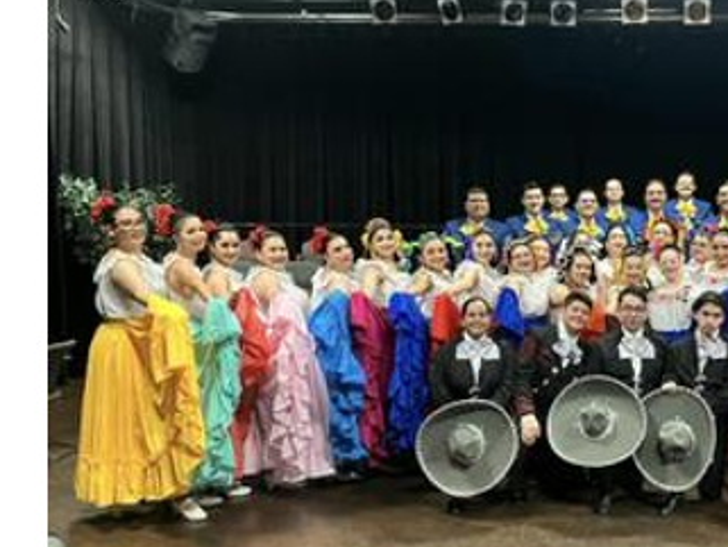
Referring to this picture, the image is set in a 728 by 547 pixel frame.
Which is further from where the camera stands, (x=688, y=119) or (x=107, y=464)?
(x=688, y=119)

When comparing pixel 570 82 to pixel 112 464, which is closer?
pixel 112 464

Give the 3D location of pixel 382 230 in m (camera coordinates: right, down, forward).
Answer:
(0.10, -0.24, 4.95)

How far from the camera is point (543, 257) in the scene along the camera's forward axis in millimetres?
4736

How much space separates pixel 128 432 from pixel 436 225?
7727mm

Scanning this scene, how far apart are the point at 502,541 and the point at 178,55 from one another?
27.4ft

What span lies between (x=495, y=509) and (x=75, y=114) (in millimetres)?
6723

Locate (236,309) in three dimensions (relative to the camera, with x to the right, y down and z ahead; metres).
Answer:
(-0.61, 0.18, 4.52)

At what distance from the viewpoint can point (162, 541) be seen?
3.86 metres

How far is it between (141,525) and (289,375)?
928mm

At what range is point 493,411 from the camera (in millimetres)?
3809

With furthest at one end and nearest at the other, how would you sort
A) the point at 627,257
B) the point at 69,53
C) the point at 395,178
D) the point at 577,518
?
the point at 395,178 > the point at 69,53 > the point at 627,257 > the point at 577,518

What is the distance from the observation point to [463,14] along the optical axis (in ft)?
30.3

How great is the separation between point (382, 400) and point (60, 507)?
1.60 meters

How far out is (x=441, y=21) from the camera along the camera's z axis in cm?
983

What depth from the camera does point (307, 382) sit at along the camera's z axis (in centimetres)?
455

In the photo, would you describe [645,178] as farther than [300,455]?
Yes

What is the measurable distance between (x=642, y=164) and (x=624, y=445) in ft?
24.6

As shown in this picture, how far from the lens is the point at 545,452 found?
4.24 m

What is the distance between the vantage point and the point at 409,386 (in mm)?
4633

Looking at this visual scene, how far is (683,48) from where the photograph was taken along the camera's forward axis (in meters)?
10.0

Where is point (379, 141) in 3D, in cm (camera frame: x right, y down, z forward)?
(21, -172, 1140)

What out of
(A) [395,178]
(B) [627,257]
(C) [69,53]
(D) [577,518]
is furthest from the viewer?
(A) [395,178]
